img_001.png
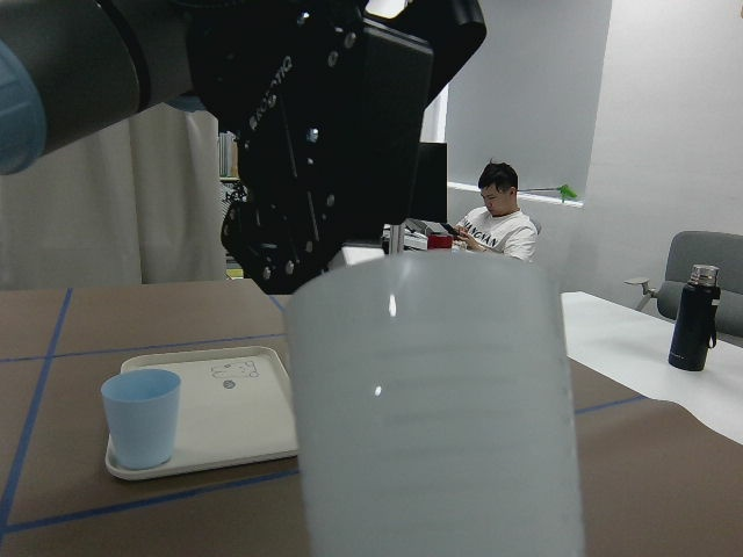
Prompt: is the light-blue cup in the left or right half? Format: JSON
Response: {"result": "left"}

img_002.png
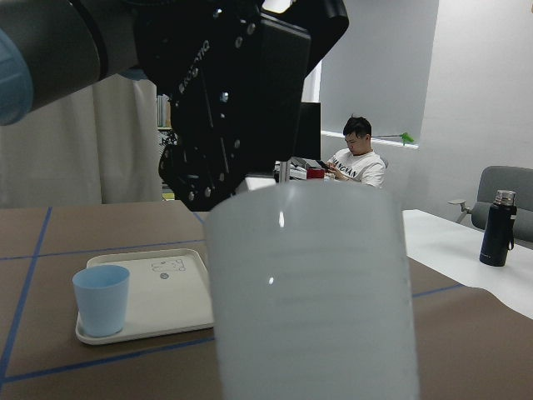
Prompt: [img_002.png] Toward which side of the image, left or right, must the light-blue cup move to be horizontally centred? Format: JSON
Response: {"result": "right"}

